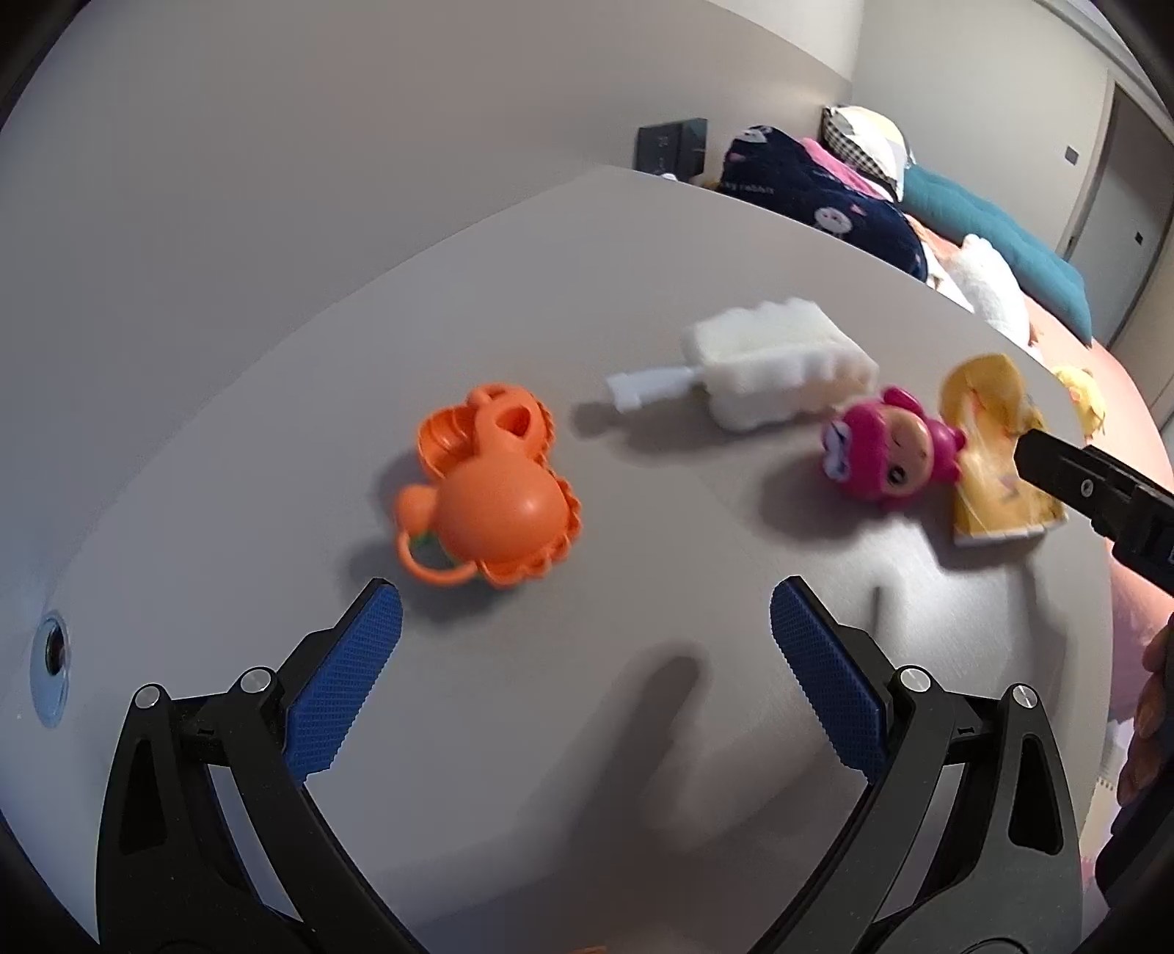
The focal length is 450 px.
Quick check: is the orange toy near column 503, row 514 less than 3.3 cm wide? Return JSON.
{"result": false}
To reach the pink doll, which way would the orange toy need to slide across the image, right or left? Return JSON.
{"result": "right"}
